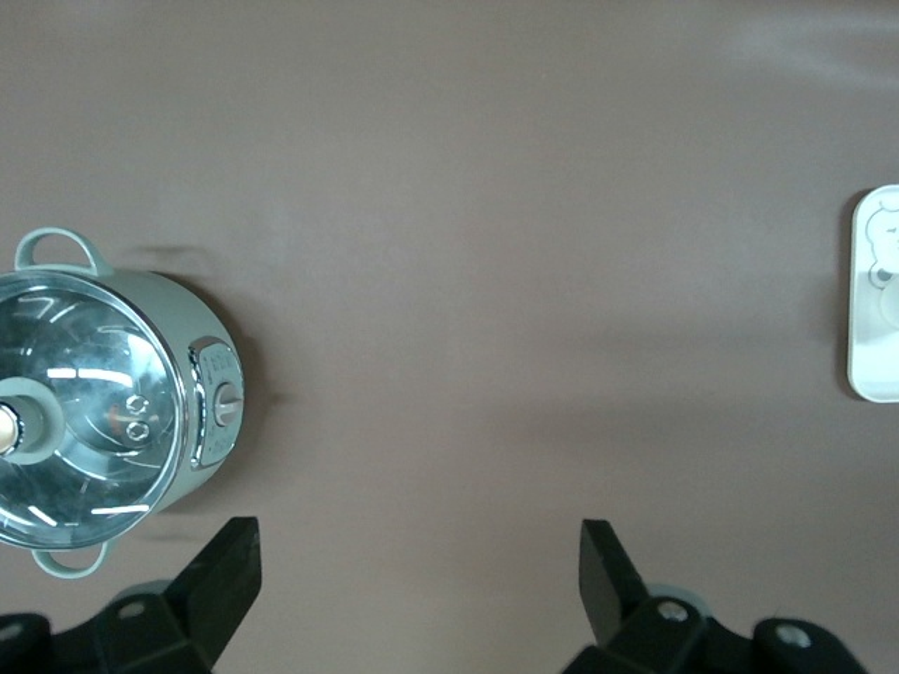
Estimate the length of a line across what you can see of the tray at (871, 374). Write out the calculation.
Physical size ≈ 21.6 cm
Edge pixels: (873, 190), (873, 402)
Size in the image = 402 - 190 = 212 px
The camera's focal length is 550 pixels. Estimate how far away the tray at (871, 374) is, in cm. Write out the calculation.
Distance from the camera = focal length * physical size / size in the image = 550 * 21.6 / 212 = 56.0 cm
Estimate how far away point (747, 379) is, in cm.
57.2
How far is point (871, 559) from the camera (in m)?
0.586
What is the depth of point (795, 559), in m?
0.588
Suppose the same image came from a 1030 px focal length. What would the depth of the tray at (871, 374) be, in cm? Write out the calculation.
Distance from the camera = focal length * physical size / size in the image = 1030 * 21.6 / 212 = 104.9 cm
